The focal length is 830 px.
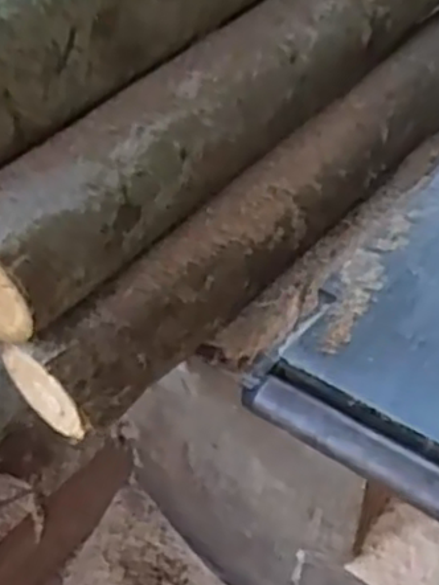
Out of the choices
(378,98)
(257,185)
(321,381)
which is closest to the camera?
(321,381)

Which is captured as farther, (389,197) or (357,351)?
(389,197)

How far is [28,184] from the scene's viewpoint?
0.839m

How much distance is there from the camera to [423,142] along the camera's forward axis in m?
1.358

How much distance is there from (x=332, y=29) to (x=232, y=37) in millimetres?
149

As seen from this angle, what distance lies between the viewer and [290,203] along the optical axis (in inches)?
43.23

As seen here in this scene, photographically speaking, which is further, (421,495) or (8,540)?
(8,540)

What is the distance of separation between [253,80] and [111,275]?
0.322 meters

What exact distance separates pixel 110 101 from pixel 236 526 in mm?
696

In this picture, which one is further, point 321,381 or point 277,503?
point 277,503

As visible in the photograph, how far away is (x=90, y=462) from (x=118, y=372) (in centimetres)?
48.6

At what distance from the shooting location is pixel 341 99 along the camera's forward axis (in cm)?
119.5

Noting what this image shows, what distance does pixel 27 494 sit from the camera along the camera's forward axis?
4.128 feet

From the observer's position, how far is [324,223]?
1175 mm

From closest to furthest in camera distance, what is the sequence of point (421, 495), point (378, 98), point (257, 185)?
point (421, 495), point (257, 185), point (378, 98)

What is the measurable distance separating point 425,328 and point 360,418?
5.69 inches

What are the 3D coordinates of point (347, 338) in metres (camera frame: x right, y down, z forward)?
(0.142, 0.052, 0.936)

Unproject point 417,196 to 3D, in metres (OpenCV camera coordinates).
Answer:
(0.263, -0.126, 1.136)

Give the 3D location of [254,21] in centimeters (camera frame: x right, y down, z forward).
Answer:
(4.4, -35.1, 111.2)

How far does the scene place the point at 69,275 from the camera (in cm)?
85.0

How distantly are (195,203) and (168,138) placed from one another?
0.299 ft

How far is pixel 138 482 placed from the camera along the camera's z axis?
4.730 ft

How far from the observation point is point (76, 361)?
0.876m
